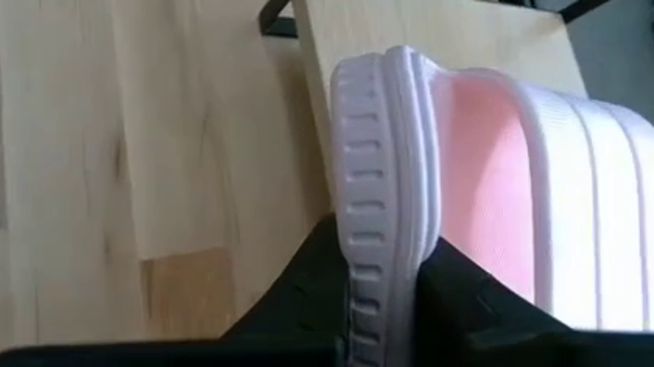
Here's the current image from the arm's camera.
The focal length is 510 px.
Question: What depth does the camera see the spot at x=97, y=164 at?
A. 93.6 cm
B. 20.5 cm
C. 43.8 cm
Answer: B.

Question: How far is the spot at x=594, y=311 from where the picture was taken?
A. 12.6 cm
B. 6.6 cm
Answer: A.

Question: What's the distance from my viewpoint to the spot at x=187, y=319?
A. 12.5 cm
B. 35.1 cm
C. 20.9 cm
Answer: C.

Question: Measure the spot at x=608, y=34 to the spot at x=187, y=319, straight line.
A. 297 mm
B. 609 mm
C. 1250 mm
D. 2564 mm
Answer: D.

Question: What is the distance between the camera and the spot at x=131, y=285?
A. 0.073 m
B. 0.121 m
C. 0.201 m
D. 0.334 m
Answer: C.

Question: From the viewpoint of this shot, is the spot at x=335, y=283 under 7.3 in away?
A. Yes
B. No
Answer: A.

